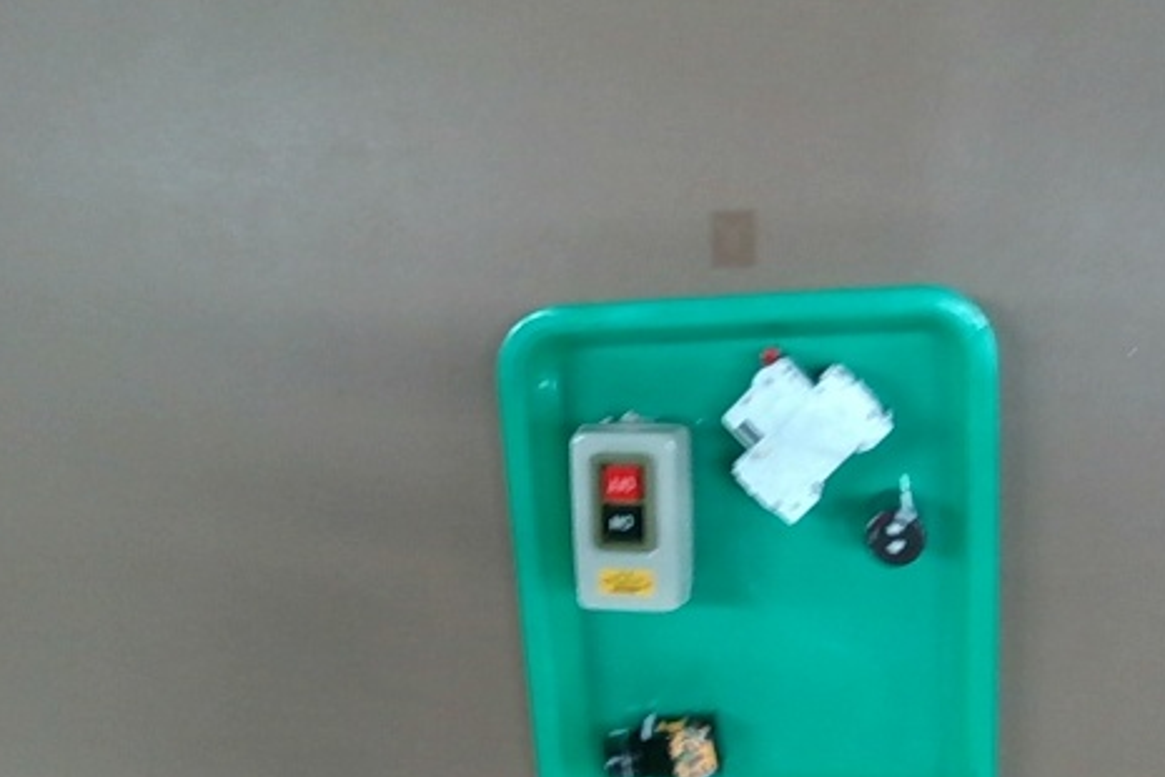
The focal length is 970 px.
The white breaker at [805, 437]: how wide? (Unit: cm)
7.8 cm
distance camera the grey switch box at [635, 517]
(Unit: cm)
50.0 cm
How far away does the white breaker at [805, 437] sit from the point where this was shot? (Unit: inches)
19.4 in
